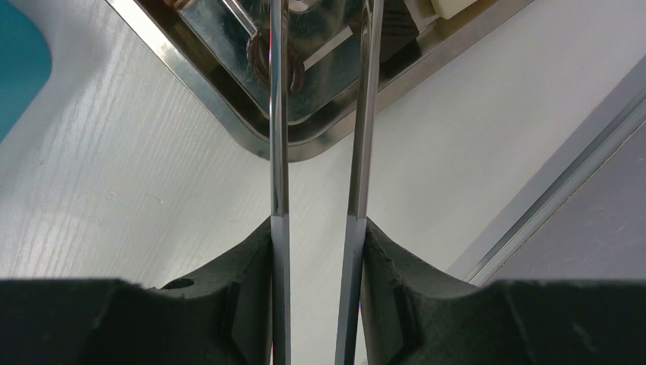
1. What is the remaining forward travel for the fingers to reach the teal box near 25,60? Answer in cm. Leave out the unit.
5.5
